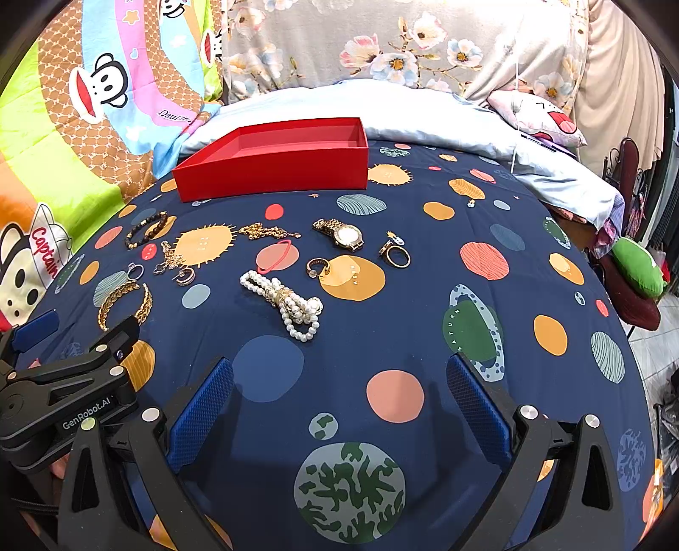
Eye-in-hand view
Input: Check whether pixel (492, 390) lies at a greater depth than pixel (177, 95). Yes or no?
Output: No.
Input: Check whether pixel (315, 165) lies at a greater depth than pixel (500, 310). Yes or no?
Output: Yes.
Input: Check whether pixel (553, 171) lies at a greater depth than pixel (507, 292). Yes or no?
Output: Yes.
